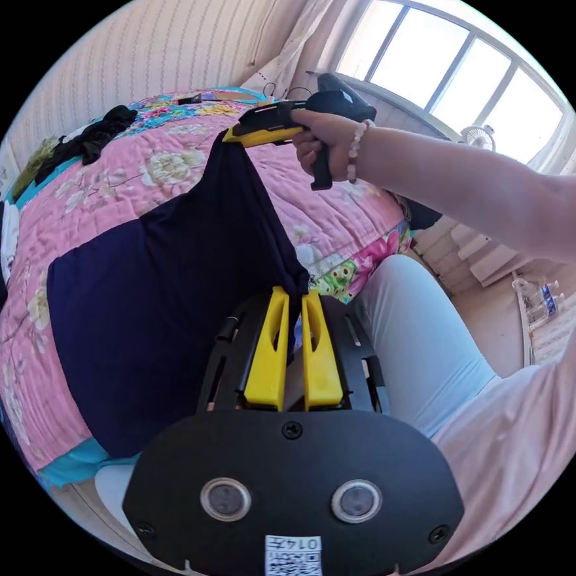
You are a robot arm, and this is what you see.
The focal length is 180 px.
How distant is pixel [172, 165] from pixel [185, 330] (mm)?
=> 434 mm
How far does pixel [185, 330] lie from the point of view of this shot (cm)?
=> 21.3 cm
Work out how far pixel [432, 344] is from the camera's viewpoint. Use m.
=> 0.228 m
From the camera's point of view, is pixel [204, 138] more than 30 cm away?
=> yes
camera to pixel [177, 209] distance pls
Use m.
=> 0.283 m
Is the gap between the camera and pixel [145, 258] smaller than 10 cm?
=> no
